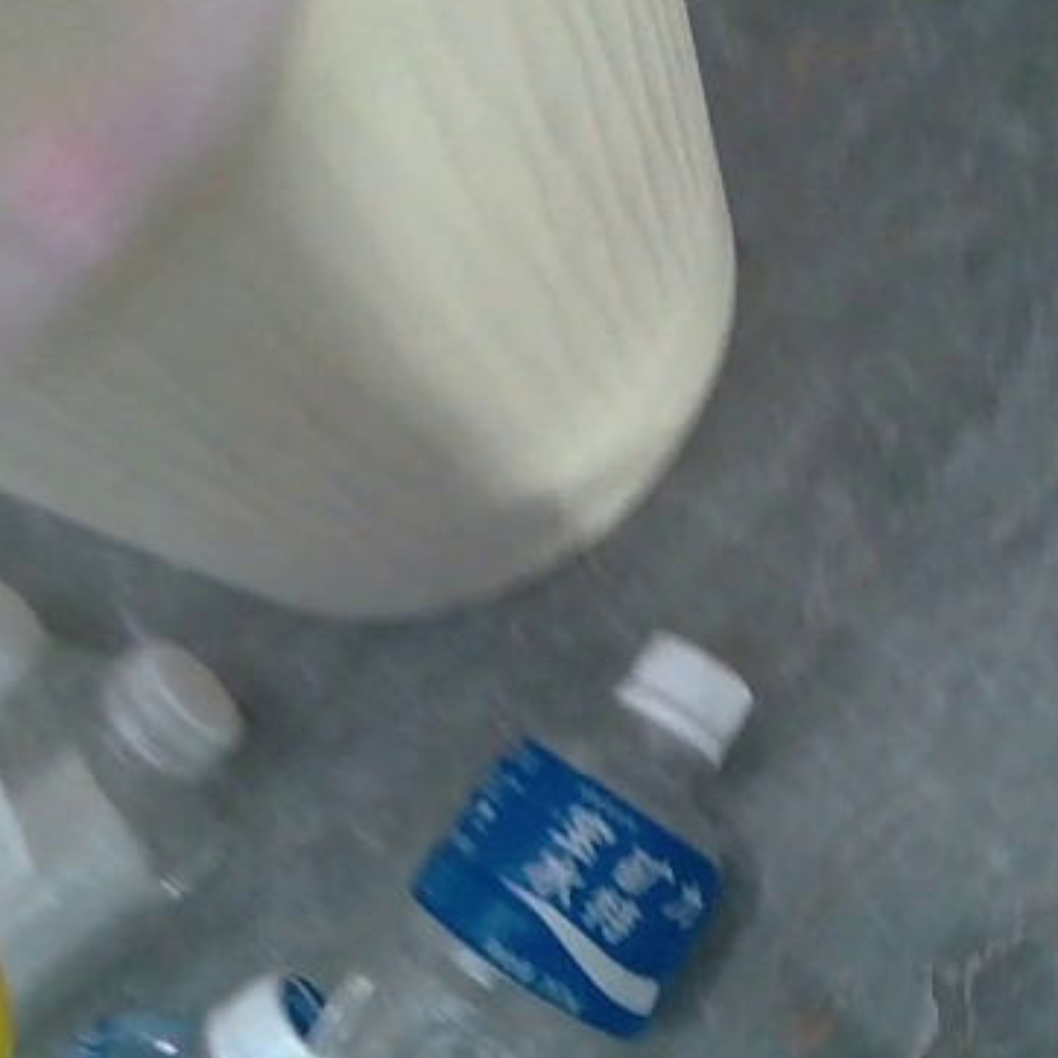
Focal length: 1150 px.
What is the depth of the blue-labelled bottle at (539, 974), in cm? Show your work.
Physical size ≈ 6.1 cm
Edge pixels: (410, 910), (645, 1027)
Size in the image = √((645 − 410)² + (1027 − 910)²) = 263 px
Distance = focal length × physical size ÷ size in the image = 1150 × 6.1 ÷ 263 = 26.7 cm
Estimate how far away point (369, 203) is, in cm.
19.9
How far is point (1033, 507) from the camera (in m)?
0.31
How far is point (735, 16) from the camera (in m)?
0.40
